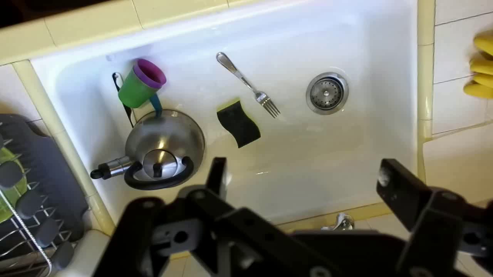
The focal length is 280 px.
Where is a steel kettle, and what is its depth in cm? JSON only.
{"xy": [165, 130], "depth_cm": 65.1}
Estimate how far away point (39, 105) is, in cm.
54.7
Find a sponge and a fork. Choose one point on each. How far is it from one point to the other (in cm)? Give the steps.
Sponge: pixel (240, 124), depth ≈ 73.3 cm
Fork: pixel (242, 79), depth ≈ 70.3 cm
Offset across the image ≈ 11.1 cm
Depth offset = 73.3 − 70.3 = 3.0 cm
Straight-line distance = √(offset across the image² + depth offset²) = √(11.1² + 3.0²) = 11.5 cm
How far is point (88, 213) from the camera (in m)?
0.63
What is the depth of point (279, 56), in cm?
69.0
